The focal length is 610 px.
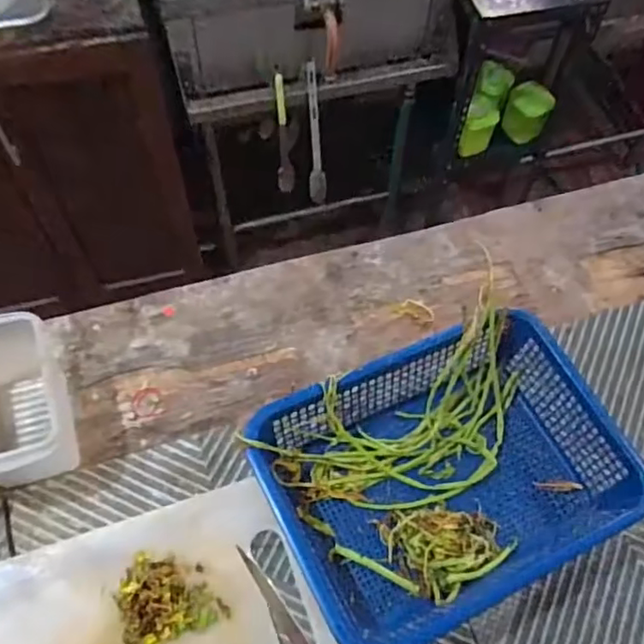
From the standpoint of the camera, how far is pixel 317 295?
2.527ft

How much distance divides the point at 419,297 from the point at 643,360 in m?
0.282

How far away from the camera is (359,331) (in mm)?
752

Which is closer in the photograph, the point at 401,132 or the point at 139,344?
the point at 139,344

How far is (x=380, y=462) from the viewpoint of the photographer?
631mm

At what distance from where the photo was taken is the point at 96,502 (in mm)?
622

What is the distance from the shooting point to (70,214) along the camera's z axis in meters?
1.389

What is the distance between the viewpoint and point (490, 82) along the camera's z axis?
1531 mm

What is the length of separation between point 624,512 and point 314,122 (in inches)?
40.56

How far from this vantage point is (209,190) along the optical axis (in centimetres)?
151.3

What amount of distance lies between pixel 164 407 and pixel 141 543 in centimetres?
15.7

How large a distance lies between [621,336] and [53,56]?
1.050 m

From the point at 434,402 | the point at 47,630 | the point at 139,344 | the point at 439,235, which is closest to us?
the point at 47,630

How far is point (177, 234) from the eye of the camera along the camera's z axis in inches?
61.48

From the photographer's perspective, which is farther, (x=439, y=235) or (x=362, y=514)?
(x=439, y=235)

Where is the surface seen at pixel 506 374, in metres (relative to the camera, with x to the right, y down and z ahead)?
(0.214, 0.064, 0.692)

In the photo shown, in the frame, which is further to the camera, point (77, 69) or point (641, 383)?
point (77, 69)

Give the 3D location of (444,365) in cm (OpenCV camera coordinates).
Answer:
(13.4, 5.0, 65.3)

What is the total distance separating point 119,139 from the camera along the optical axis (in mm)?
1356

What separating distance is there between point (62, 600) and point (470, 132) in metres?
1.338

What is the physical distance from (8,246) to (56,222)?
0.120 m

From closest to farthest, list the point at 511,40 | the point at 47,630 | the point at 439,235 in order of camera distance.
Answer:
the point at 47,630
the point at 439,235
the point at 511,40

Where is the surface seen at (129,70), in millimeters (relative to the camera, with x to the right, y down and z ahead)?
(-353, -452, 1266)
